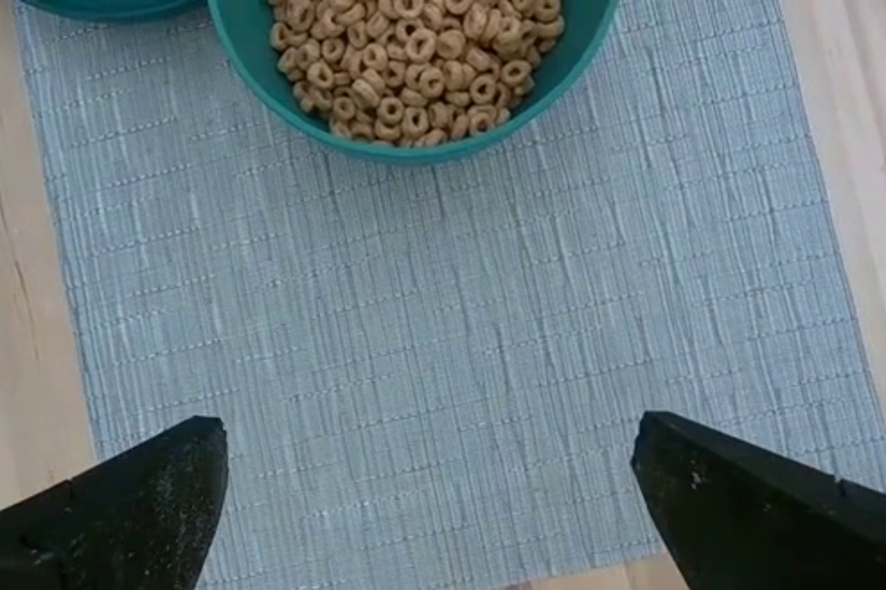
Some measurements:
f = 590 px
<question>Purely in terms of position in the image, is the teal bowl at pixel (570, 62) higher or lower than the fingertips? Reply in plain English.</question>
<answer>The teal bowl at pixel (570, 62) is higher in the image.</answer>
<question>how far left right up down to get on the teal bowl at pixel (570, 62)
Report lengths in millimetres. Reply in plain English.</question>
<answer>Needs 59 millimeters to the right and 72 millimeters up to point at the teal bowl at pixel (570, 62).</answer>
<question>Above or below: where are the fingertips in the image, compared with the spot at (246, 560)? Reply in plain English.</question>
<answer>In the image, the fingertips are above the spot at (246, 560).</answer>
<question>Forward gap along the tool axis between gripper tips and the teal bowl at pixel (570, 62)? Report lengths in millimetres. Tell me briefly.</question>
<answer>140 millimeters more.</answer>
